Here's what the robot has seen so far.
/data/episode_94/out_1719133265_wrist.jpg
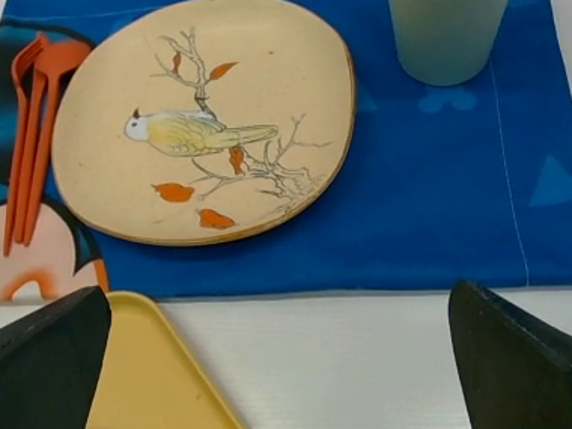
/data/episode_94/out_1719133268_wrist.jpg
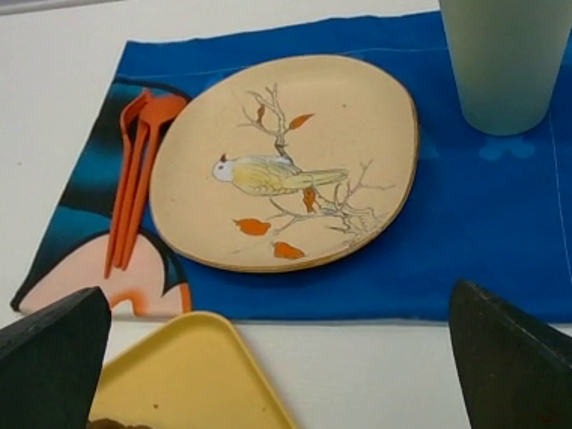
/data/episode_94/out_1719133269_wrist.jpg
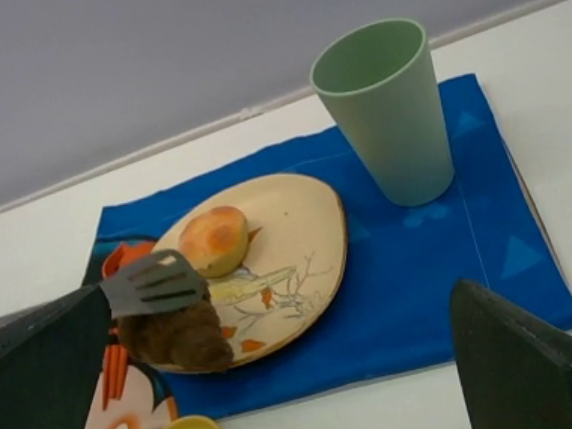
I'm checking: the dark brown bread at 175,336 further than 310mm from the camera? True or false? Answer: true
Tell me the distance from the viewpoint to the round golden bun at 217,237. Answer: about 492mm
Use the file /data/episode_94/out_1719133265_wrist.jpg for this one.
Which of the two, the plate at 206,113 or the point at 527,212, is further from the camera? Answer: the plate at 206,113
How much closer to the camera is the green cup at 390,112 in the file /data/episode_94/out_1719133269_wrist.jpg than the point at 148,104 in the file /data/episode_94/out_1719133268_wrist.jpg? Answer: 122mm
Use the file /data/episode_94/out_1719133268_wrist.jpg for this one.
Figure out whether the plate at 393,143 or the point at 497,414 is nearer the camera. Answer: the point at 497,414
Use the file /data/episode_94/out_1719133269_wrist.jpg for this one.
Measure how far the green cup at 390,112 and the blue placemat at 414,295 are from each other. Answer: about 127mm
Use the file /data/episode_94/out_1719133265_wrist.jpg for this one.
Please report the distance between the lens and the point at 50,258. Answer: about 366mm
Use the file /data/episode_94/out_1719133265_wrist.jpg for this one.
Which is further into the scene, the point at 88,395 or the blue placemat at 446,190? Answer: the blue placemat at 446,190
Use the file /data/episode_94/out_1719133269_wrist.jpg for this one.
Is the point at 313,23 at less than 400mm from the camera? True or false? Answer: false
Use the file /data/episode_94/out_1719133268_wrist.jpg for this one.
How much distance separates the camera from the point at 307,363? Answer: about 354mm
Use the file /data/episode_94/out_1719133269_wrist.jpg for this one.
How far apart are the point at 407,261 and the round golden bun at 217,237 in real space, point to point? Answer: about 156mm
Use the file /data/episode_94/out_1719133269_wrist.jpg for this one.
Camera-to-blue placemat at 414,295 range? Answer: about 411mm
